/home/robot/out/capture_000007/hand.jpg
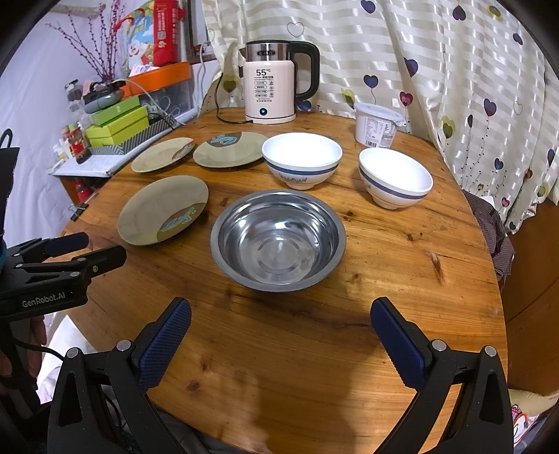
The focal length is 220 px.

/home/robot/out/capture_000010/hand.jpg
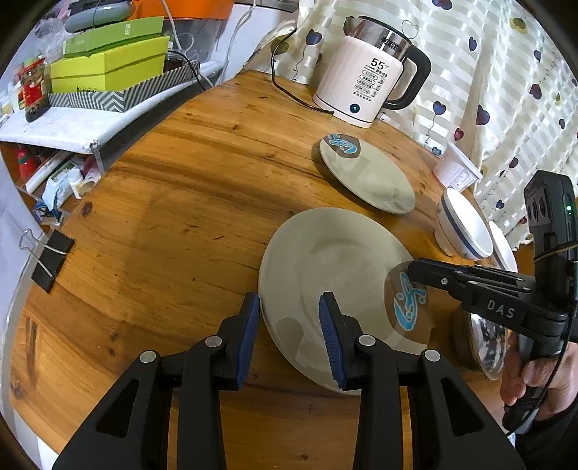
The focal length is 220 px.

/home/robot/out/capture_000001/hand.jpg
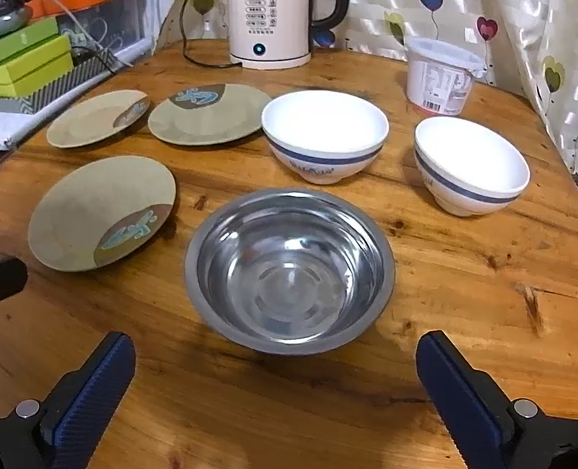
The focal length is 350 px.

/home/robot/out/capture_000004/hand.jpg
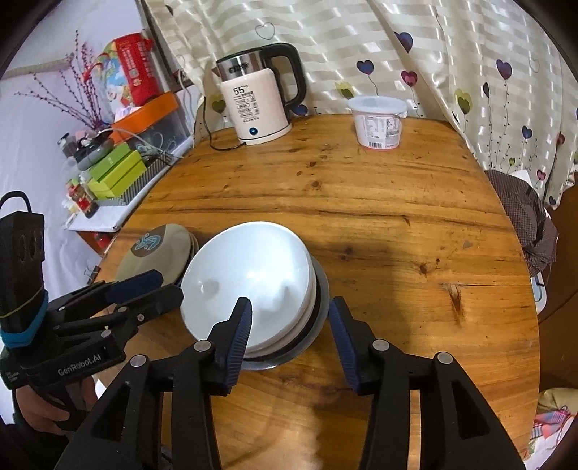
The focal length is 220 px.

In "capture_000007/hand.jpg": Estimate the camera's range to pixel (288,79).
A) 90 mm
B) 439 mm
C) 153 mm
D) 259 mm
B)
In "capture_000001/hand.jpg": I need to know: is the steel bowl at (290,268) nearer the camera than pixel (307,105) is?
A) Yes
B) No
A)
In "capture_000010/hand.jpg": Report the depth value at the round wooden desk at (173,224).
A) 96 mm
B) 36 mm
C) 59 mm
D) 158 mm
D)
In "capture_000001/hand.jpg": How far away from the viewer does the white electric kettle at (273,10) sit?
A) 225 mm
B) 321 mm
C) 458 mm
C)
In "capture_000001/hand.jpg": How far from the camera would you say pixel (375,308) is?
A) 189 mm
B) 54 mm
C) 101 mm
A)
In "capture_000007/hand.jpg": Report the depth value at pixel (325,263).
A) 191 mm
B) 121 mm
A)
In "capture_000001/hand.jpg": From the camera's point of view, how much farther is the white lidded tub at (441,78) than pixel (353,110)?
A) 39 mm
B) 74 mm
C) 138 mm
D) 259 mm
B)
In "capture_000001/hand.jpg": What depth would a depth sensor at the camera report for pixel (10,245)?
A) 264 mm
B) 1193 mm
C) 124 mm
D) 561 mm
A)
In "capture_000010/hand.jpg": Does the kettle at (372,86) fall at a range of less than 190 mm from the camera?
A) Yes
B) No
B)
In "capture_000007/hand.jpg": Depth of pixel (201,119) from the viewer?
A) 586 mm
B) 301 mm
A)
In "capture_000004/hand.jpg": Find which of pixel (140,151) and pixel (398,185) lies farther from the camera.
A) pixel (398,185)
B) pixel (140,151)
B)
